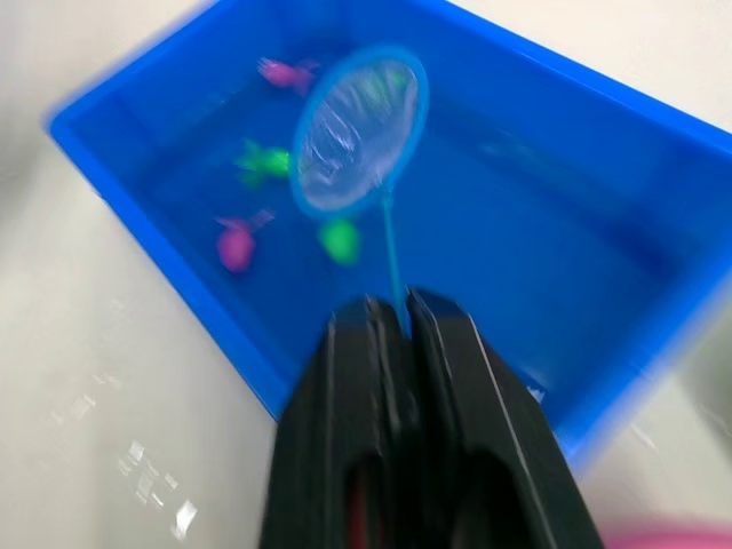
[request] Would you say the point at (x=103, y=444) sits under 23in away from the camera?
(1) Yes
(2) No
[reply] (1)
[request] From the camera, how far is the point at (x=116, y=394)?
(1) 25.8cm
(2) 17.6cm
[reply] (1)
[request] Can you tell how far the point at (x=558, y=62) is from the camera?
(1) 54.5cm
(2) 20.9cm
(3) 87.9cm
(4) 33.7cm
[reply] (2)
